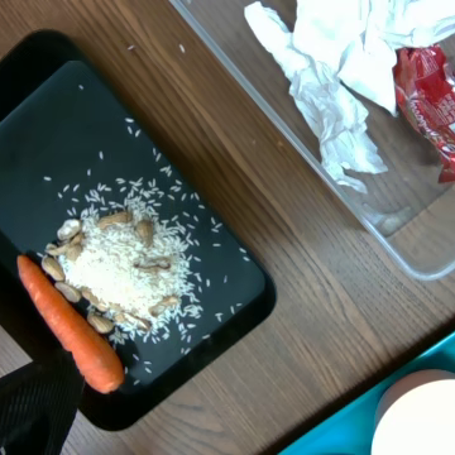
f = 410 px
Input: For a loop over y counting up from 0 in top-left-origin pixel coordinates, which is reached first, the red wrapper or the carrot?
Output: The red wrapper
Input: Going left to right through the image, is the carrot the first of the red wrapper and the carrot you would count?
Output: Yes
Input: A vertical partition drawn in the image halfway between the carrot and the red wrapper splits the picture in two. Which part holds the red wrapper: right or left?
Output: Right
